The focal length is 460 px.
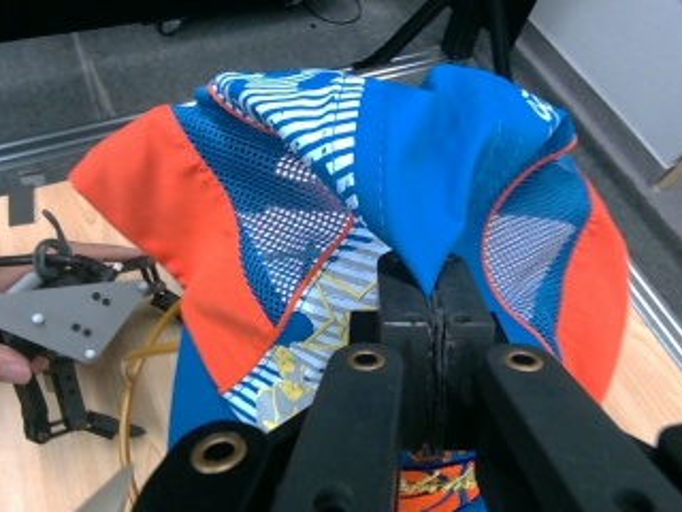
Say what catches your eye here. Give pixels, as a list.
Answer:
- cap (437, 182)

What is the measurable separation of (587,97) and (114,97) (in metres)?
1.451

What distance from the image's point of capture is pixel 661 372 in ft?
1.406

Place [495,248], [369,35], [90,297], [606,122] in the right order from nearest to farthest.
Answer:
[495,248], [90,297], [606,122], [369,35]

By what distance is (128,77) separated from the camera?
1378mm

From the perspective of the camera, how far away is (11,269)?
32.2 centimetres

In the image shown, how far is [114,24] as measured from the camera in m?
1.384

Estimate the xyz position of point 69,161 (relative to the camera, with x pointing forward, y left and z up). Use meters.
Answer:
(1.245, 0.696, 0.244)

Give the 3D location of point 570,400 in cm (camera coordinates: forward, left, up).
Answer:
(6.0, -3.1, -1.9)

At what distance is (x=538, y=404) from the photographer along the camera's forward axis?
0.060 metres

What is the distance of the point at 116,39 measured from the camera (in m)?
1.447

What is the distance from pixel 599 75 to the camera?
1401mm

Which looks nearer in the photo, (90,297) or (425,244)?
(425,244)

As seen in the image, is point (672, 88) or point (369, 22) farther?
point (369, 22)

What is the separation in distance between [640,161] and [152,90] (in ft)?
4.846

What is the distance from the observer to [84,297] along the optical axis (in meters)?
0.291

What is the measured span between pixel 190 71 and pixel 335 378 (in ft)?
5.012

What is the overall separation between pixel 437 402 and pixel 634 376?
44.3 centimetres
